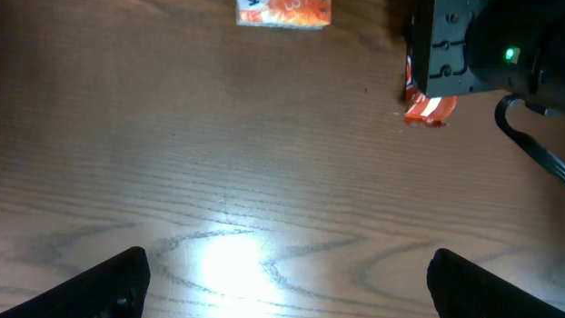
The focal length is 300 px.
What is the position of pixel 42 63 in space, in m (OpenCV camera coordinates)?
(-0.191, -0.076, 0.235)

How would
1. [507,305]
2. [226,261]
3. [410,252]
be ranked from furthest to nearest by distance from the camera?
[410,252] → [226,261] → [507,305]

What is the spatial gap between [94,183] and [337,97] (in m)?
0.23

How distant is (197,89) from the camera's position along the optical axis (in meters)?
0.25

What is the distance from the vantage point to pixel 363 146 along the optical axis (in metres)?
0.28

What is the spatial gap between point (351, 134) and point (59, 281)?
0.30 metres

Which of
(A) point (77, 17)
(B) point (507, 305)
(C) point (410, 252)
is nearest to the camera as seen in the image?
(B) point (507, 305)

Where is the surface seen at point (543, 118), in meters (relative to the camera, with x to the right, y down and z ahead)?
(0.271, -0.042, 0.299)

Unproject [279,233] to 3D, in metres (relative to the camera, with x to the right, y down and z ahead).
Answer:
(-0.003, 0.073, 0.287)

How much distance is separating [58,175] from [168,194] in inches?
3.60

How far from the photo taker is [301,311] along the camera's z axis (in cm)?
30.5

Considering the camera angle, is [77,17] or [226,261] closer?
[77,17]

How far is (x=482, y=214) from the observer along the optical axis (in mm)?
312

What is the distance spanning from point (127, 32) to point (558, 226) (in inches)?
18.96

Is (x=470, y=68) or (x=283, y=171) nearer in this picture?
(x=470, y=68)

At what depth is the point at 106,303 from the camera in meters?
0.08

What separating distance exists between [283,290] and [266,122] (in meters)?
0.17

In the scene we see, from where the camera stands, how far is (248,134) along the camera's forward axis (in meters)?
0.27

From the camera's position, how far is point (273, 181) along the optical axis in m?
0.28

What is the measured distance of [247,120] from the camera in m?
0.26

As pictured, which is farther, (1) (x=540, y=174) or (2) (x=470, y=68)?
(1) (x=540, y=174)

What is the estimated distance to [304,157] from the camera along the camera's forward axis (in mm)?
276

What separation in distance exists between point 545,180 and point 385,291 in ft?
0.70
